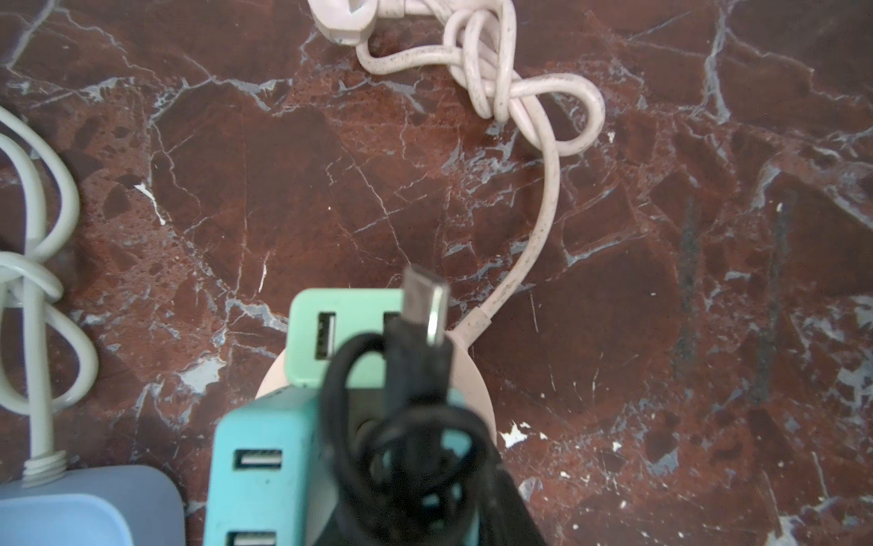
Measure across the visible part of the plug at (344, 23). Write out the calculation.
True size: about 2.8 cm
Endpoints: (315, 23), (374, 23)
Apparent size = 374 - 315 = 59 px
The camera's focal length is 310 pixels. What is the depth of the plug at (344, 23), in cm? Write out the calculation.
Distance from the camera = focal length * true size / apparent size = 310 * 2.8 / 59 = 14.7 cm
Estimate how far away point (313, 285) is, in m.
0.16
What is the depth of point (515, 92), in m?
0.15
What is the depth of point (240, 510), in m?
0.08
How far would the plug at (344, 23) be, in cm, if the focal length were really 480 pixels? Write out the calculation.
Distance from the camera = focal length * true size / apparent size = 480 * 2.8 / 59 = 22.8 cm
